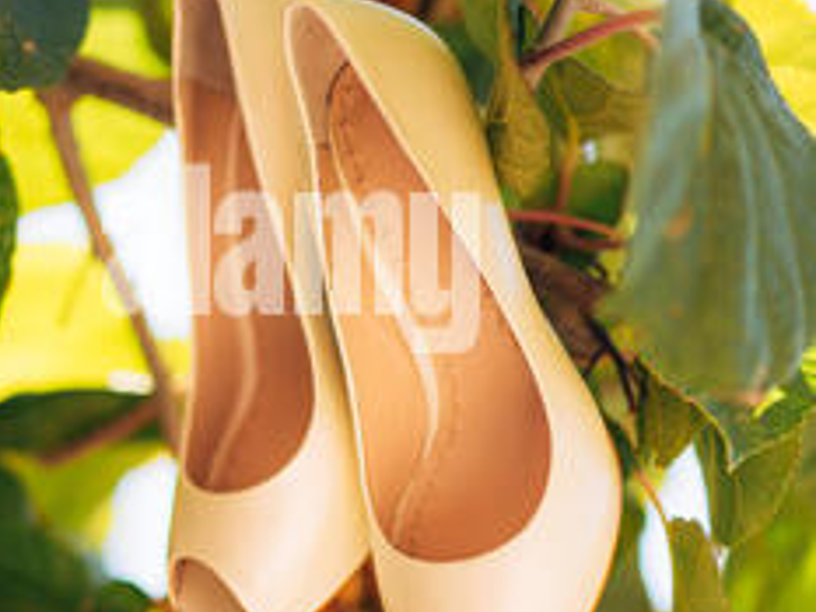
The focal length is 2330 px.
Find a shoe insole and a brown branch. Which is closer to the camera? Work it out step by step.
Shoe insole: pixel (418, 365), depth ≈ 69.8 cm
Brown branch: pixel (106, 253), depth ≈ 83.4 cm
Comparison: 69.8 < 83.4
Closer: shoe insole
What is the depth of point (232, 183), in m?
0.73
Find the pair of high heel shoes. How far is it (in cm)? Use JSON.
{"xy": [365, 354], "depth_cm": 70.6}
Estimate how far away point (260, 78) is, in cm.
68.0
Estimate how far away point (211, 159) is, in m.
0.73
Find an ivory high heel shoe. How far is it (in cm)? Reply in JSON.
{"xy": [450, 372], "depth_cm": 69.6}
